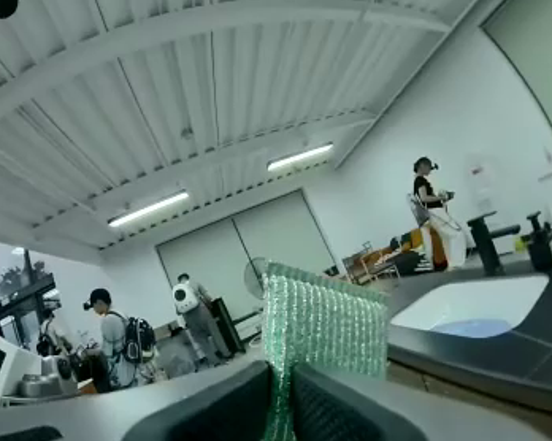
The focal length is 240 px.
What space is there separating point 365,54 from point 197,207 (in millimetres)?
3754

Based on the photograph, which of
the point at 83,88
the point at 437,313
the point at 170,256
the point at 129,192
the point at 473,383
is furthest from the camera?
the point at 170,256

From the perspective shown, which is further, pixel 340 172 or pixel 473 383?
pixel 340 172

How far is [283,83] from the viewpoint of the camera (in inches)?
97.05

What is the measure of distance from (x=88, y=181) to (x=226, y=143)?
174.5 centimetres

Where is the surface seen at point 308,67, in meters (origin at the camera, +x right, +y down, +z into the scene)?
(0.338, -1.645, 2.366)

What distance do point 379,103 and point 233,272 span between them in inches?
155.87

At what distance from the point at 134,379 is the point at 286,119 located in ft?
10.768

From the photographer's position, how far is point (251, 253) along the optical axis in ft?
15.435

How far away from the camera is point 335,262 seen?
16.100 ft

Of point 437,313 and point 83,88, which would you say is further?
point 83,88

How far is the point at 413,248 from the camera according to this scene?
12.147ft

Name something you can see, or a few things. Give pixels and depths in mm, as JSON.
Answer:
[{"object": "green scrubber", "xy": [318, 322], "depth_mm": 114}]

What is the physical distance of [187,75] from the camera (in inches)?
73.30

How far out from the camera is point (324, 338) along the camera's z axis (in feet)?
0.365

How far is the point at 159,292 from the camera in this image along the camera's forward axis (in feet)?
13.783

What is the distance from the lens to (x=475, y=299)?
598 mm

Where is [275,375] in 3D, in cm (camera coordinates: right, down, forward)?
(-0.1, 7.3, 10.0)
